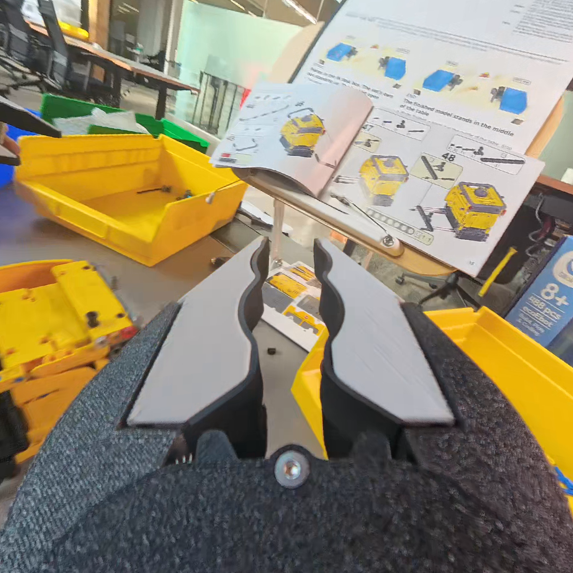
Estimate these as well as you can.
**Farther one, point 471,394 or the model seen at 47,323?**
The model seen at 47,323 is further away.

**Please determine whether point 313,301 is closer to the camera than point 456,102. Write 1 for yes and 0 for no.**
0

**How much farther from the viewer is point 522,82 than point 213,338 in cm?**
Looks like 21.1 cm.

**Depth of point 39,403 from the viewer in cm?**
It's 19.1 cm away.

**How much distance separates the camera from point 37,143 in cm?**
I'd say 40.4 cm.

